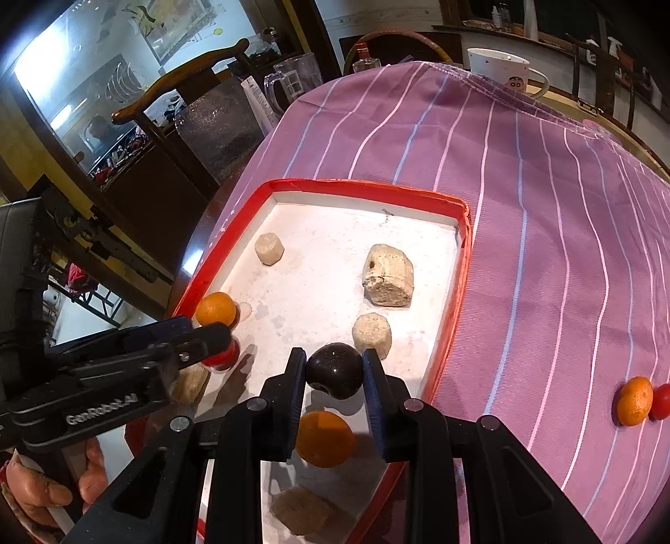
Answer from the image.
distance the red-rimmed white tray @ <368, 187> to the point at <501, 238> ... 12 centimeters.
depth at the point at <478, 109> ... 26 centimeters.
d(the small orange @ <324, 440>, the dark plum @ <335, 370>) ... 4 centimeters.
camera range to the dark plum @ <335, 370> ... 11 centimeters.
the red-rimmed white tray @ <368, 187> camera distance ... 20 centimeters.
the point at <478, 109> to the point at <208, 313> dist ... 42 centimeters.
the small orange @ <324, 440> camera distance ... 12 centimeters.
